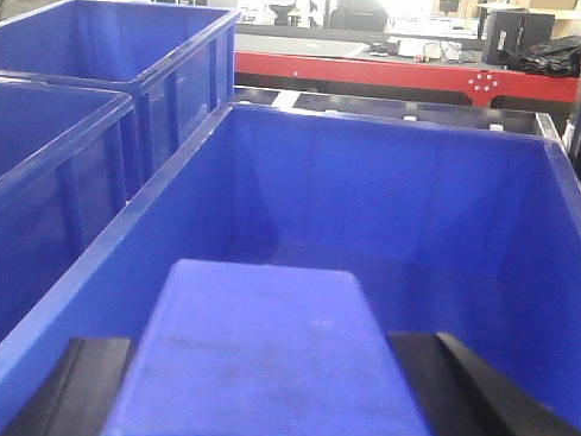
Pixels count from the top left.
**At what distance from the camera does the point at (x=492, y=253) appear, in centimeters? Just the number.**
65.6

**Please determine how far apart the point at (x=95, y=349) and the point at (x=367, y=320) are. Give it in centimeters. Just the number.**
4.6

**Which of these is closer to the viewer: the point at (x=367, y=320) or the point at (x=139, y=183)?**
point at (x=367, y=320)

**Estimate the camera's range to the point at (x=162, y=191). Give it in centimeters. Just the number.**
47.3

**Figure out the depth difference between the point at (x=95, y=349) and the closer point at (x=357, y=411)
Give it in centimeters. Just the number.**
2.1

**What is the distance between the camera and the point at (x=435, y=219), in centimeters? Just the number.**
65.3

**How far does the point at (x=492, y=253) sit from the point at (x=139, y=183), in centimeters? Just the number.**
41.4

